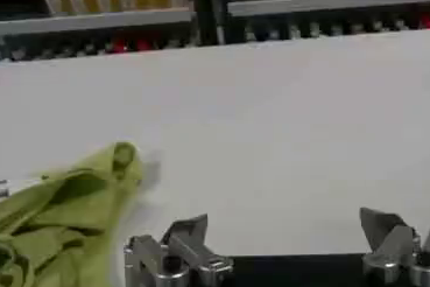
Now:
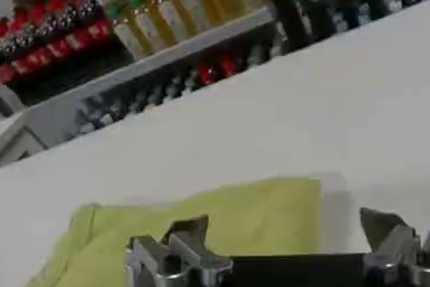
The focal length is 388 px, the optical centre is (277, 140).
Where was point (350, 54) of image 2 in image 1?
[230, 61]
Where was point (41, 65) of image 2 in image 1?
out of view
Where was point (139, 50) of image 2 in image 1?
[58, 8]
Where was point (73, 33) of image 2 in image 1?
out of view
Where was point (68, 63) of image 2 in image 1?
out of view
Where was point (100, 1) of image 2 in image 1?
out of view
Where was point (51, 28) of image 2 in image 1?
out of view
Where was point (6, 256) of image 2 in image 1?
out of view
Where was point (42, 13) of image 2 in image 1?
out of view
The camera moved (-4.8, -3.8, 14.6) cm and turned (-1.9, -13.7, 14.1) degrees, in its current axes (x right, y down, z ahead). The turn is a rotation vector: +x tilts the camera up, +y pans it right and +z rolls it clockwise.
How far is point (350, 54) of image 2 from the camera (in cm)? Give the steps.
Match in image 1: (230, 61)
Lens distortion: small
With the camera's turn undone = (230, 61) rotated by (1.9, 13.7, -14.1) degrees = (303, 51)
Shift in x = 303 - 350 = -47 px
Pixels from centre = 303 - 277 = 26 px
Depth = (focal length × move right - pixels from centre × move ahead) / shift = (388 × (-4.8) - 26 × 14.6) / (-47) = (-1862.4 - 379.6) / (-47) = -2242 / (-47) = 47.7 cm
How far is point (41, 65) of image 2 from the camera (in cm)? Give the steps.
Match in image 1: out of view, so can't triangulate
Depth ≈ 112.1 cm
